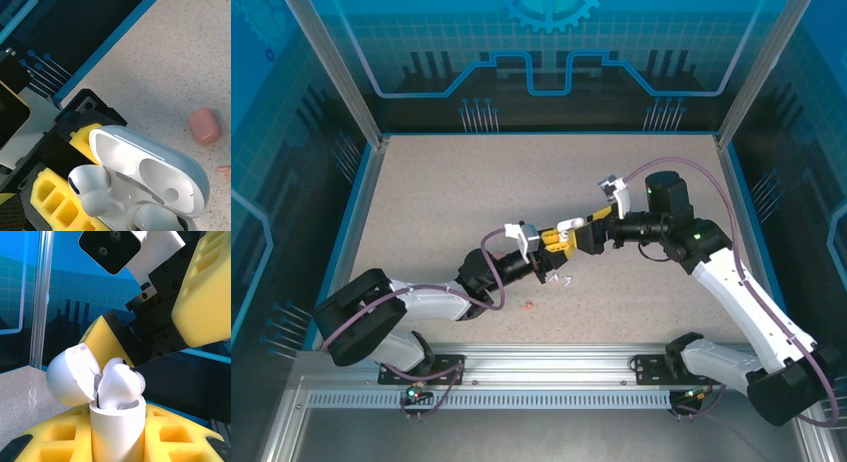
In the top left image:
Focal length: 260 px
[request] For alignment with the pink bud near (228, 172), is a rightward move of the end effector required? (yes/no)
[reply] Yes
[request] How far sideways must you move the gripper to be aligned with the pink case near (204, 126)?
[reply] Right: 9.4 cm
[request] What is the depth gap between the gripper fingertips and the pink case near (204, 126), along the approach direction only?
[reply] 28.4 cm
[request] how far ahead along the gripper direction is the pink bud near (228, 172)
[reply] 21.2 cm
